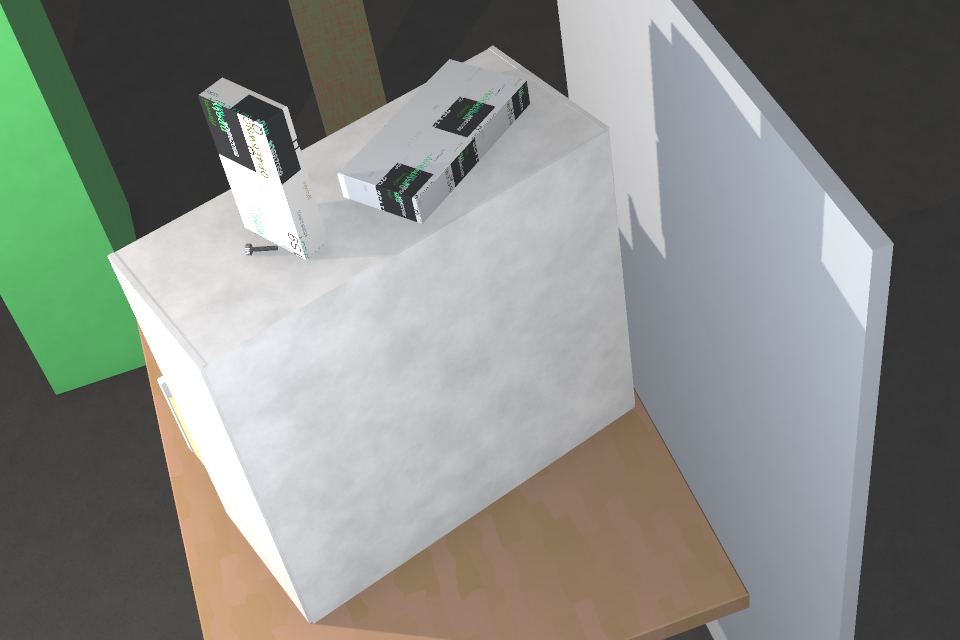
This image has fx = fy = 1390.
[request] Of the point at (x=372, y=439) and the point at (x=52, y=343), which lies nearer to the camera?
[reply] The point at (x=372, y=439)
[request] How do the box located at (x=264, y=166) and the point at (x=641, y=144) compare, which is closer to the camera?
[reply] The box located at (x=264, y=166)
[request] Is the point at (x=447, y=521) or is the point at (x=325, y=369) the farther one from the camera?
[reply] The point at (x=447, y=521)
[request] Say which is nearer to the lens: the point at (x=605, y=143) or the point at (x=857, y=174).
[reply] The point at (x=605, y=143)
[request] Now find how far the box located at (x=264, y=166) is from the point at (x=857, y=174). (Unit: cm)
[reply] Approximately 212 cm
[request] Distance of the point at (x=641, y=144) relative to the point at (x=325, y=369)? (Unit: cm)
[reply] Approximately 62 cm
